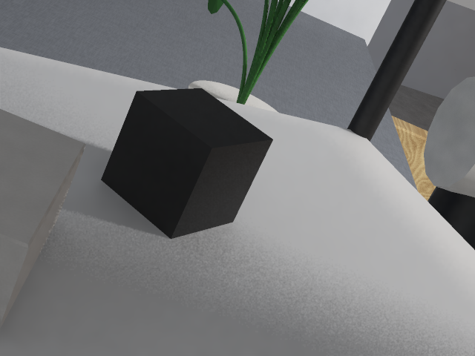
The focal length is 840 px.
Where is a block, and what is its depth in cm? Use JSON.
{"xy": [185, 159], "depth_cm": 35.8}
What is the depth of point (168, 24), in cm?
127.3
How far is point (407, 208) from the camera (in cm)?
51.7
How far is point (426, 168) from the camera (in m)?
0.727
